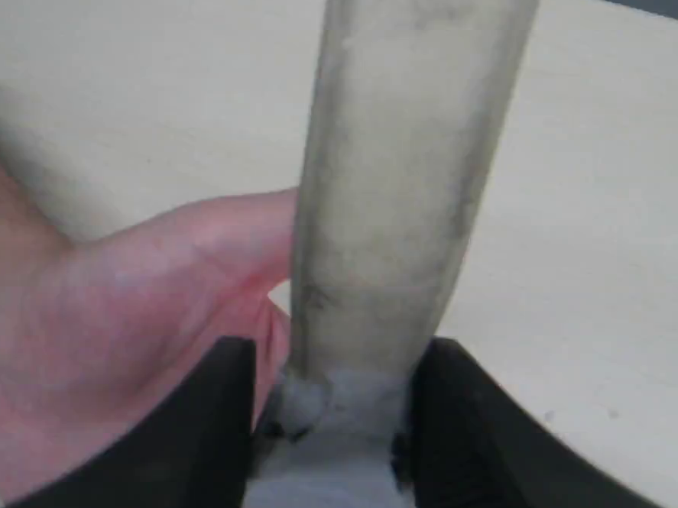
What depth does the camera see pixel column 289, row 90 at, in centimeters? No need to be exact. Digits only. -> 31
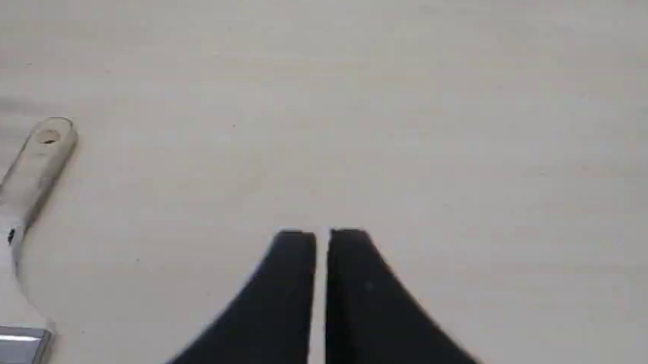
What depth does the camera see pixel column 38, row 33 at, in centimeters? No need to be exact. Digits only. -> 53
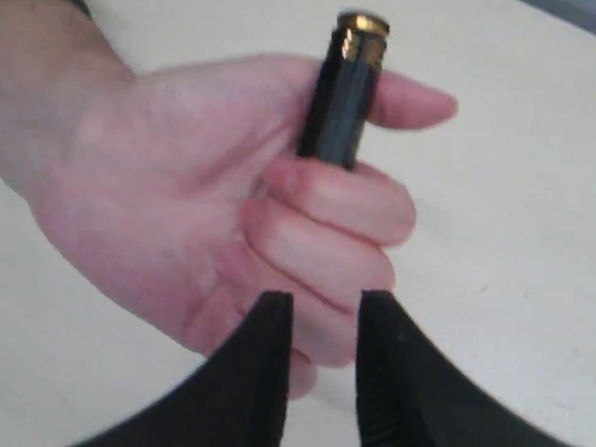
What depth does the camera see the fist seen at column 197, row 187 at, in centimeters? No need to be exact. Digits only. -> 18
